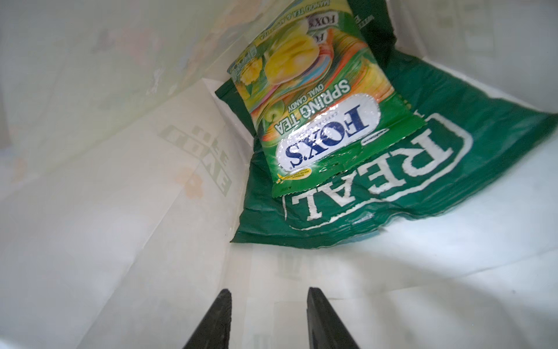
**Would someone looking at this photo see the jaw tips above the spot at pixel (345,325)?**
yes

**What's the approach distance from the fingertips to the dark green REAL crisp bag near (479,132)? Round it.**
6 cm

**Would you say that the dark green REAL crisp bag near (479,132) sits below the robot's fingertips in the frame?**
no

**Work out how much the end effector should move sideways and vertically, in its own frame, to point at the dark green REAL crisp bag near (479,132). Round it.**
14 cm right and 6 cm up

